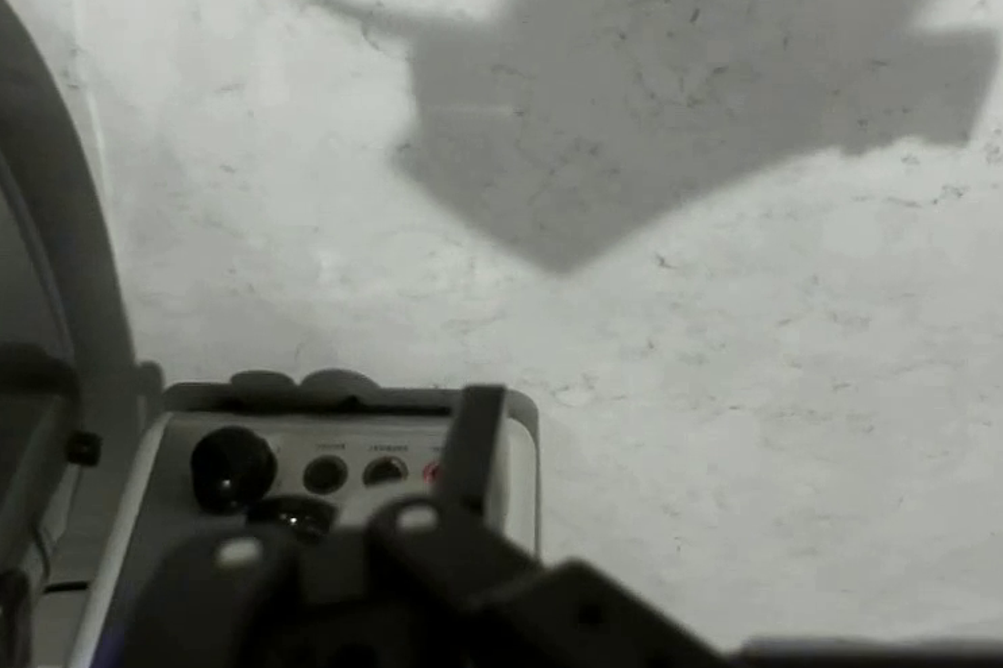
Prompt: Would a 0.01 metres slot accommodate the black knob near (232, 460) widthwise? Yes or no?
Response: No.

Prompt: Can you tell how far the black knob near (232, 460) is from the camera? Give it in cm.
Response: 35.5 centimetres.

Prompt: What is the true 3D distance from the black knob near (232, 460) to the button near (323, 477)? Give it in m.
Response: 0.033 metres.

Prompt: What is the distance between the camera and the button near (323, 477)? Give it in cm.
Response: 36.7 centimetres.

